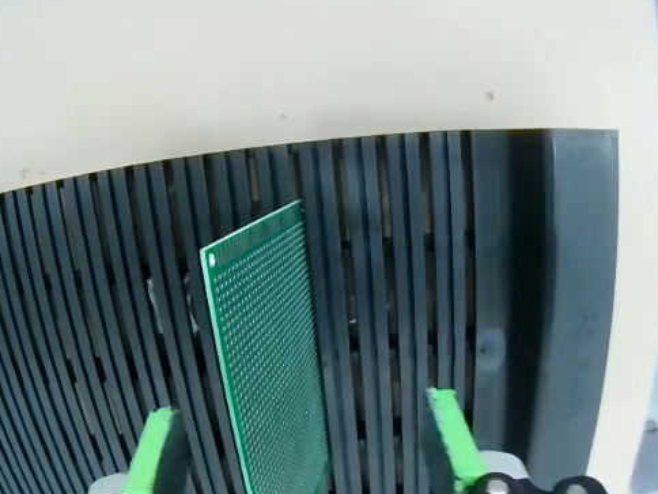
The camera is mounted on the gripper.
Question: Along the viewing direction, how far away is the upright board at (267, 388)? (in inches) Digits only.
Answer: 5.6

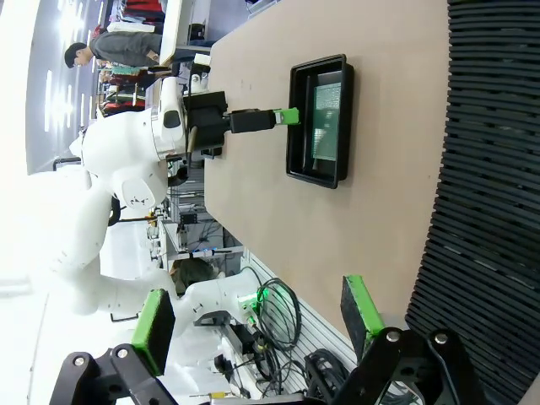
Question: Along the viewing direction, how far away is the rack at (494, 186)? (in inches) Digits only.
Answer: 8.8

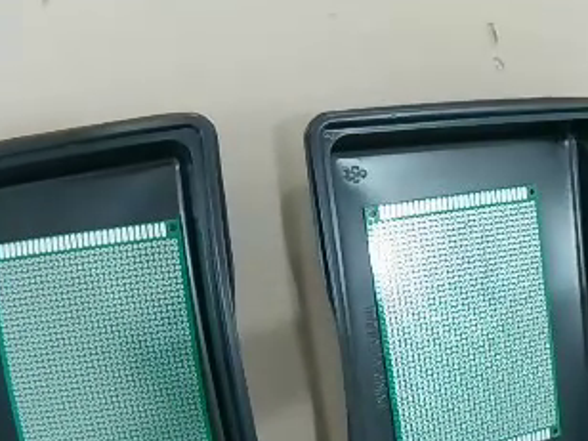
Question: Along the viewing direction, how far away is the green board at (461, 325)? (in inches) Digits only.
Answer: 11.4

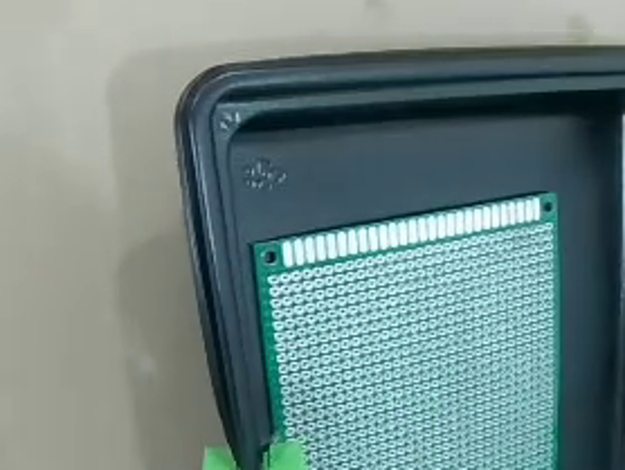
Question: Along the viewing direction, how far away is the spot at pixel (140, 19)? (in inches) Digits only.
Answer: 6.6

